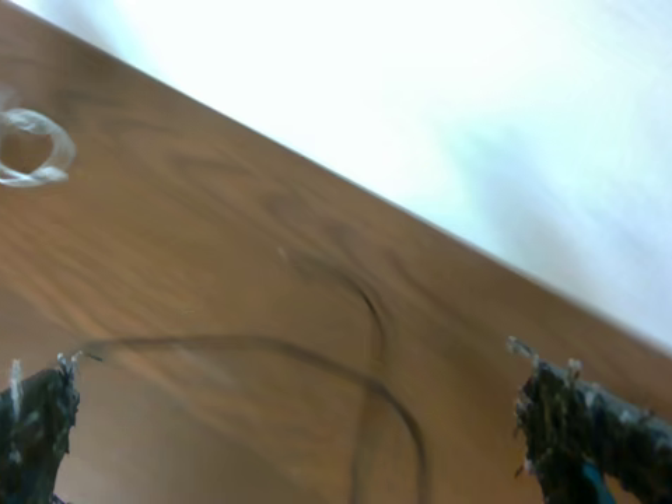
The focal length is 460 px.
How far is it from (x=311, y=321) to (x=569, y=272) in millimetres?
316

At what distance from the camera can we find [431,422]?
1.621ft

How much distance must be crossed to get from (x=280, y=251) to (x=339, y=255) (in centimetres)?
7.3

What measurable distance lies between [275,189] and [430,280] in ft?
0.751

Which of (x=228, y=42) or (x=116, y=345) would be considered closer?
(x=116, y=345)

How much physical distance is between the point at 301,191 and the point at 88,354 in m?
0.321

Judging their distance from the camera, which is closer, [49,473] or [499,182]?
[49,473]

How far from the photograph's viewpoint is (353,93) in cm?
51.0

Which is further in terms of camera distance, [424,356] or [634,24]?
[424,356]

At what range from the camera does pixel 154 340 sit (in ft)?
1.531

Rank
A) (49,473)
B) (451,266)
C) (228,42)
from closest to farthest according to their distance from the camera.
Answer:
(49,473) < (228,42) < (451,266)

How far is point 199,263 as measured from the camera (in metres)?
0.521

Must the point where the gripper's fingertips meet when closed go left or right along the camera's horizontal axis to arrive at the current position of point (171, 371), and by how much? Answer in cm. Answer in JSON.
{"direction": "left", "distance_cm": 16.1}

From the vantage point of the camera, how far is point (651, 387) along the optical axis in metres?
0.573

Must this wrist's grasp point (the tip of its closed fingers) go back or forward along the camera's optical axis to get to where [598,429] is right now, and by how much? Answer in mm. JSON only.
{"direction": "back", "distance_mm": 17}

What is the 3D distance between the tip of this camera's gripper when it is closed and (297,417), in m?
0.395

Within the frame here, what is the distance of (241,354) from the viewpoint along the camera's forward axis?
48.2cm

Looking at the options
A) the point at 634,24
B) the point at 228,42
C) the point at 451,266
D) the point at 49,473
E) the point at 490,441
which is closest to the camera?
the point at 49,473

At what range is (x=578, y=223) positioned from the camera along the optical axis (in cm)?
51.2

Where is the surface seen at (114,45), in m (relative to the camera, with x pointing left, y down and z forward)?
(0.322, -0.301, 0.625)

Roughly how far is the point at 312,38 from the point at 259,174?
190mm

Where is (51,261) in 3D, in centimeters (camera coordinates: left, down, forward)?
(32.2, 1.0, 48.1)

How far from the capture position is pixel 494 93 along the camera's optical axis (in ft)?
1.449

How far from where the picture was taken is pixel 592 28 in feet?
1.209

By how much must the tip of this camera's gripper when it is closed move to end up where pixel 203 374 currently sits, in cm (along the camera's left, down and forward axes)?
(12.8, 9.4, 36.8)

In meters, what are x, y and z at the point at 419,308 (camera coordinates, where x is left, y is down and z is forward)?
(-0.097, 0.067, 0.555)

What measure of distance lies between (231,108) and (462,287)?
1.276ft
